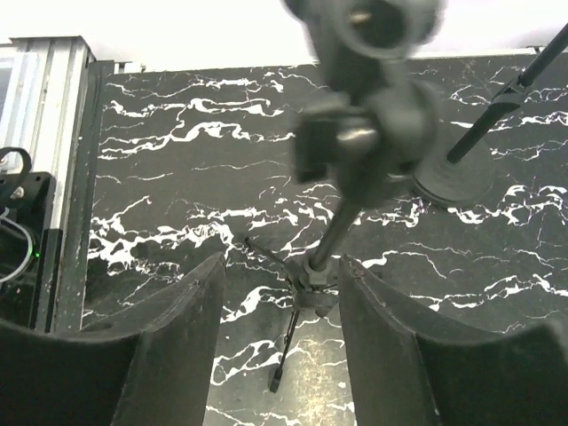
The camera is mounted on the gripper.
Work out which of the spot at (139, 19) and the spot at (276, 239) is closer to the camera. The spot at (276, 239) is closer.
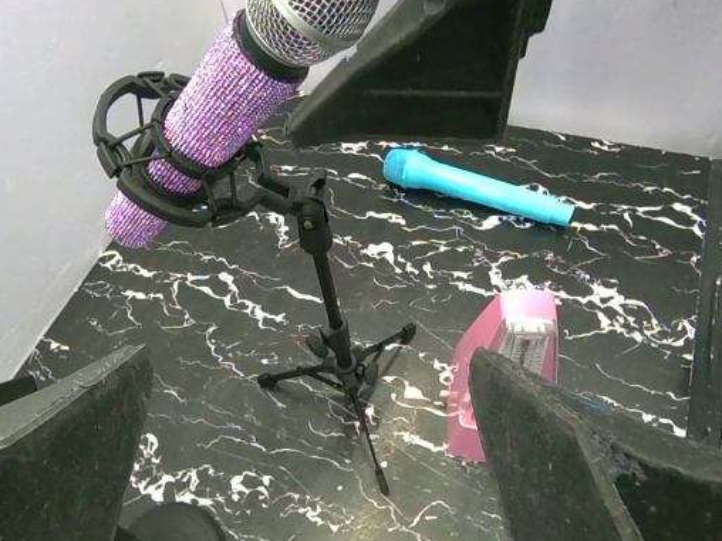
Work out which of the spot at (375, 501) and the spot at (20, 277) is closer to the camera. The spot at (375, 501) is closer.
